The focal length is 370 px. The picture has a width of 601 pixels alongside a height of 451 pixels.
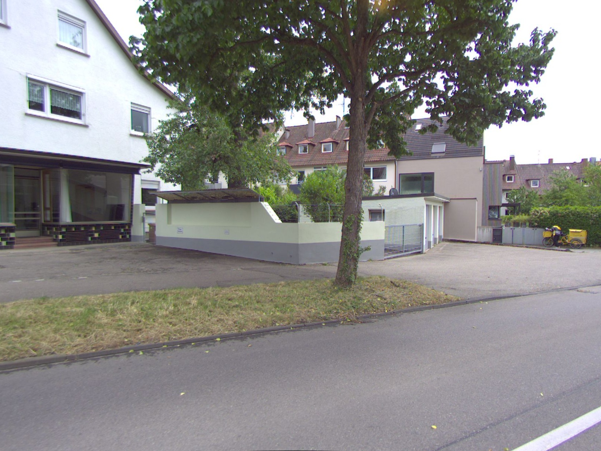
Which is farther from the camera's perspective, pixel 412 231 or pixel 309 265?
pixel 412 231

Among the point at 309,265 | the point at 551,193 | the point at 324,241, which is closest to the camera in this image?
the point at 309,265

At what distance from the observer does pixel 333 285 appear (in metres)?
7.10

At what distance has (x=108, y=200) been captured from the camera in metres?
15.8

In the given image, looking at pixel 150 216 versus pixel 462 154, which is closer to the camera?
pixel 150 216

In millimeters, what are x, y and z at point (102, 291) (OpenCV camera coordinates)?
(-3580, 1154, 6637)

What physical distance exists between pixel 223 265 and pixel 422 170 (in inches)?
1105

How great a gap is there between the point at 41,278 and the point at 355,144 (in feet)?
22.4

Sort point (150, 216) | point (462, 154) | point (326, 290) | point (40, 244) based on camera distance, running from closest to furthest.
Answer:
point (326, 290) < point (40, 244) < point (150, 216) < point (462, 154)

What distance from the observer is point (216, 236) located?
12.8 meters

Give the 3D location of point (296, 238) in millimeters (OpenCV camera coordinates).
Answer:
(-116, 366, 11142)

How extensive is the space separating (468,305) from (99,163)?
1296 cm

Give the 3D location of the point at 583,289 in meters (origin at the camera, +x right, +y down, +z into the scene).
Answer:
(7.05, 1.52, 9.29)

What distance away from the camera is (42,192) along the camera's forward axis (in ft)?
44.2

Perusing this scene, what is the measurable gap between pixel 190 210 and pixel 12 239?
5.75 meters

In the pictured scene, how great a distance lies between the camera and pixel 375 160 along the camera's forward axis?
35.9 metres

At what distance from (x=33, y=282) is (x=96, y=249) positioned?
4578 millimetres

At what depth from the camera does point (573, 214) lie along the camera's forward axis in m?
26.5

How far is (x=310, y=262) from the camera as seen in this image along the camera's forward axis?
36.4 feet

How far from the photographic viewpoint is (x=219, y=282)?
7.96m

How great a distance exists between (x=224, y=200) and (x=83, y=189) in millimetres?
9824

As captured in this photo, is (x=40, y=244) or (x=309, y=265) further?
(x=40, y=244)

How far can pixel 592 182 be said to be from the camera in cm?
3357
